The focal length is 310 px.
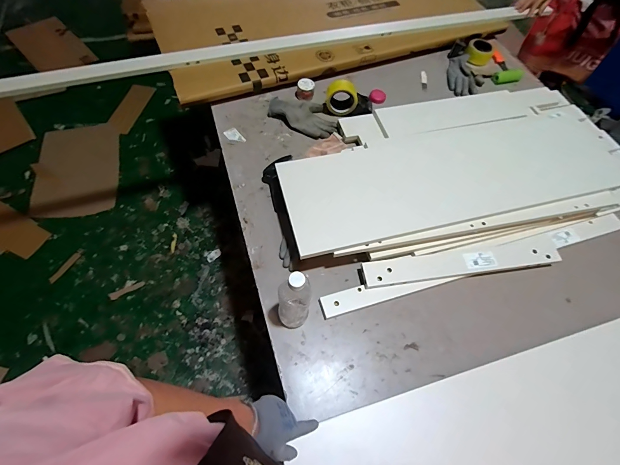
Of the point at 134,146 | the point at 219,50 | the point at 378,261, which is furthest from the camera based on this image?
the point at 134,146

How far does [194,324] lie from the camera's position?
1.41 metres

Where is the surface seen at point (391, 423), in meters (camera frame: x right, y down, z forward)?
(0.161, 0.377, 0.614)

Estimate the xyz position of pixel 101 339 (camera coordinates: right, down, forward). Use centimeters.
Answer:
(-91.3, 46.7, 135.8)

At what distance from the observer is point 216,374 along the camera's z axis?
51.62 inches

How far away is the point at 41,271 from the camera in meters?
1.51

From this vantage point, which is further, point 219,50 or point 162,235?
point 162,235

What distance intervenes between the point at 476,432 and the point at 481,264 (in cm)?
35.6

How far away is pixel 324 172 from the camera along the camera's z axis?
820 mm

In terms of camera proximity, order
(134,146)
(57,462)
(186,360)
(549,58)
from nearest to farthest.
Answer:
(57,462) < (186,360) < (549,58) < (134,146)

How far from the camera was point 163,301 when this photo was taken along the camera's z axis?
145.3 centimetres

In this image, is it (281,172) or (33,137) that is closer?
(281,172)

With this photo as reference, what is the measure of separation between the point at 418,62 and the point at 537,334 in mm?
976

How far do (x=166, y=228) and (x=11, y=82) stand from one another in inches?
32.24

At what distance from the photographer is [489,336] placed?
69.9 cm

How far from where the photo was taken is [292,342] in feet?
2.20

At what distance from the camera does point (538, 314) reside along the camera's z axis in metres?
0.73

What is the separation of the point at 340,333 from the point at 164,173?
1523 mm

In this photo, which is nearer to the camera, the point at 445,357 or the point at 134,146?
the point at 445,357

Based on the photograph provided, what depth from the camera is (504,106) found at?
1.02 m

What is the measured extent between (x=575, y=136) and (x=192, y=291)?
1566 millimetres

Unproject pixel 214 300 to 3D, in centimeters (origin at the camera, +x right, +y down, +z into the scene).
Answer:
(-45.0, 32.0, 146.9)

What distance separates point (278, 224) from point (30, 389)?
1.899 feet
